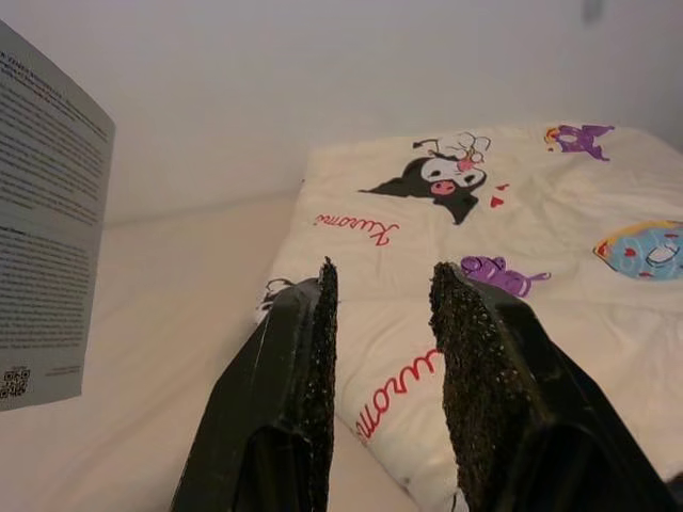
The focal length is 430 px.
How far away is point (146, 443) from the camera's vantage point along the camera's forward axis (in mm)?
499

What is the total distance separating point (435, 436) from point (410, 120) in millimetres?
638

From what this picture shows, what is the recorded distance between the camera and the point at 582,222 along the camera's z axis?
0.579 m

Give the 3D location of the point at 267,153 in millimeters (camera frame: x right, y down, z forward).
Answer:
(-143, -198, 879)

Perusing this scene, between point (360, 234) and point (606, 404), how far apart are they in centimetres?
60.8

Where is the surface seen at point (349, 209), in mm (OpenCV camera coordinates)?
(18, -69, 726)

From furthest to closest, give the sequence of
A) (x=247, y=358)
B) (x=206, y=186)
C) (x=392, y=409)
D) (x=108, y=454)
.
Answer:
(x=206, y=186) → (x=108, y=454) → (x=392, y=409) → (x=247, y=358)

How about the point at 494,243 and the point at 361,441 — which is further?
the point at 494,243

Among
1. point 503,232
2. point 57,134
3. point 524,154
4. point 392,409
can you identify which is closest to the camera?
point 57,134

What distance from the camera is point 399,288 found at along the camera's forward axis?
553mm

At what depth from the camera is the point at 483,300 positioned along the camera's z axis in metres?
0.079

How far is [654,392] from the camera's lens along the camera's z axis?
0.308 meters

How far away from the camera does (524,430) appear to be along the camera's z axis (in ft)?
0.201

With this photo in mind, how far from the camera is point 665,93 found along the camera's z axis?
80.3cm

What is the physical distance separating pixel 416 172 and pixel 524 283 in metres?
0.332

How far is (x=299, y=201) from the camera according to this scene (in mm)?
798

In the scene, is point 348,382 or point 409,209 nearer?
point 348,382

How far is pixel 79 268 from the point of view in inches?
11.41

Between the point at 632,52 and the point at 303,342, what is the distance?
0.955m

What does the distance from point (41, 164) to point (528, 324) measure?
28.7 cm

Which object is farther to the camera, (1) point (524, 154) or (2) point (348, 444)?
(1) point (524, 154)

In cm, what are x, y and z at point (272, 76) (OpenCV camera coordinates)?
(-12.0, -32.1, 80.0)

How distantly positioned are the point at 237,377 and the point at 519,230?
58.7cm
